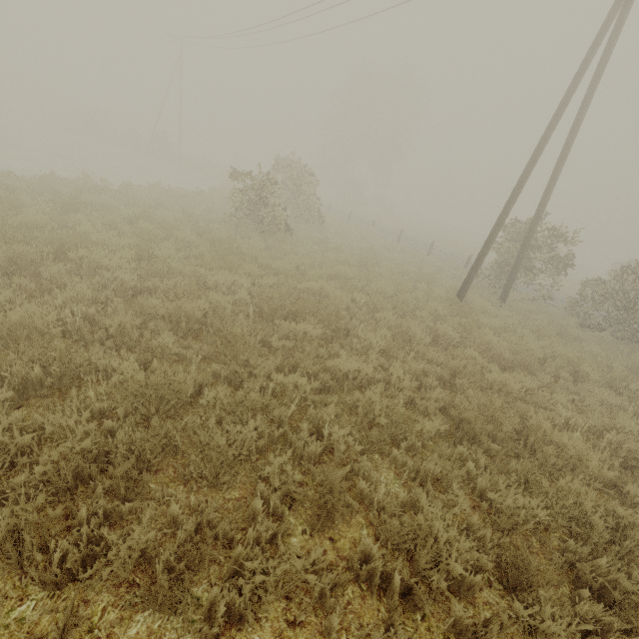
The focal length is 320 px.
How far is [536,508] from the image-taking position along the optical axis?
355cm

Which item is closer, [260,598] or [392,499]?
[260,598]

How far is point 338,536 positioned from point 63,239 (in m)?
7.39

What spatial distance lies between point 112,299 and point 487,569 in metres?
6.51

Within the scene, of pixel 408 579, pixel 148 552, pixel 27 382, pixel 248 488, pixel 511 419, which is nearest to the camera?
pixel 148 552

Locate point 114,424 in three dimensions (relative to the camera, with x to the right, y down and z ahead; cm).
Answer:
(-218, 112, 340)

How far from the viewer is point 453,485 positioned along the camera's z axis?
3686 mm

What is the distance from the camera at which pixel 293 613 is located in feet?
8.21

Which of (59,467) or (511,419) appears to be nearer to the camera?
(59,467)

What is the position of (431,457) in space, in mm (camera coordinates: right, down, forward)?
(1428, 1758, 4062)

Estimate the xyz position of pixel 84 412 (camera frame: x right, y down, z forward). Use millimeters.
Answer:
(-2354, 935, 3199)

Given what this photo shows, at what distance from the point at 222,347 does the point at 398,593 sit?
3.48m

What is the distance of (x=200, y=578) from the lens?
2.55m

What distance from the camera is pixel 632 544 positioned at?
3570 millimetres

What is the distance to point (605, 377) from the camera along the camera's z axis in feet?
26.5

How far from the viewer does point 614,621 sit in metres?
2.79

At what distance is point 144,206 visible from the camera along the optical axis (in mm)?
11609

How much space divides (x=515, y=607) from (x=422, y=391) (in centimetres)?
313

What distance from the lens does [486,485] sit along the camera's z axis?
12.9 feet

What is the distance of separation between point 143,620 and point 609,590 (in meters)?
4.24

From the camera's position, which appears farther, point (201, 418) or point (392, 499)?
point (201, 418)

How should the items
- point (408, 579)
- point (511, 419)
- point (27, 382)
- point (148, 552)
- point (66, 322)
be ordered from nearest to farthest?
point (148, 552) < point (408, 579) < point (27, 382) < point (66, 322) < point (511, 419)
